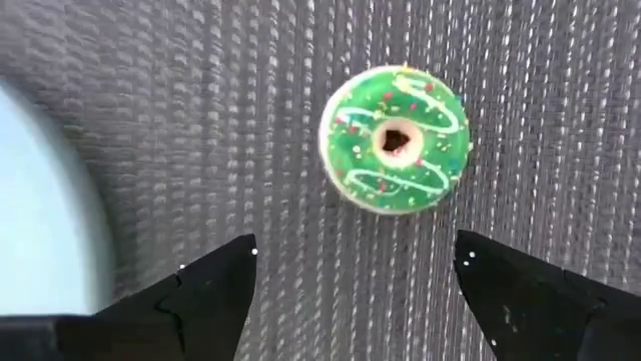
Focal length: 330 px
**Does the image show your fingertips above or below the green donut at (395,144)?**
below

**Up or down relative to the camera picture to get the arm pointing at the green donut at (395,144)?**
up

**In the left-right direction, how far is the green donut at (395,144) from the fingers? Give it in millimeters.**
right: 17 mm

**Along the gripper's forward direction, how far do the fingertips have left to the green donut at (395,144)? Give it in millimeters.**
22 mm

